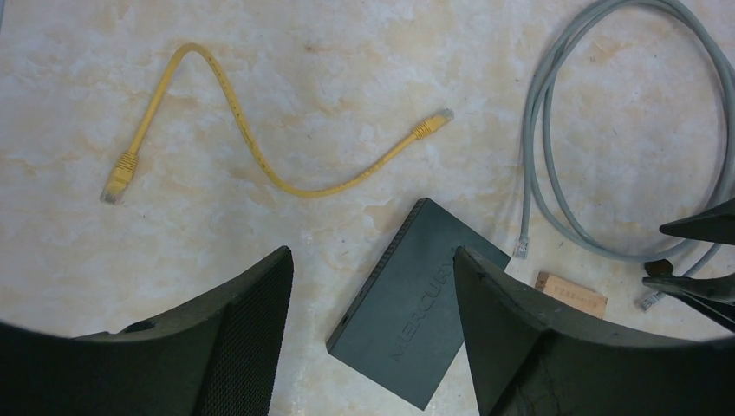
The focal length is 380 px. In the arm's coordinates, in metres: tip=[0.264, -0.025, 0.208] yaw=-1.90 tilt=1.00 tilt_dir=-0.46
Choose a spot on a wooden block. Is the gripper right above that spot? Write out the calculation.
Wooden block: pixel (568, 292)
Where the gripper would land: (327, 254)
Offset right in the picture ≈ 0.239 m
Offset up in the picture ≈ -0.037 m
Picture right, in the arm's axes = (cos(yaw), sin(yaw)) = (cos(-1.90), sin(-1.90)) = (-0.323, -0.946)
Picture up, in the arm's axes = (-sin(yaw), cos(yaw)) = (0.946, -0.323)
Move = offset right × picture right + offset up × picture up = 0.239 × (-0.323, -0.946) + (-0.037) × (0.946, -0.323) = (-0.112, -0.214) m
Target = tip + move = (0.264, -0.025) + (-0.112, -0.214) = (0.152, -0.239) m
Length of the move = √((-0.112)² + (-0.214)²) = 0.242 m
Lined up (within 0.02 m)? 0.242 ≥ 0.02, so no
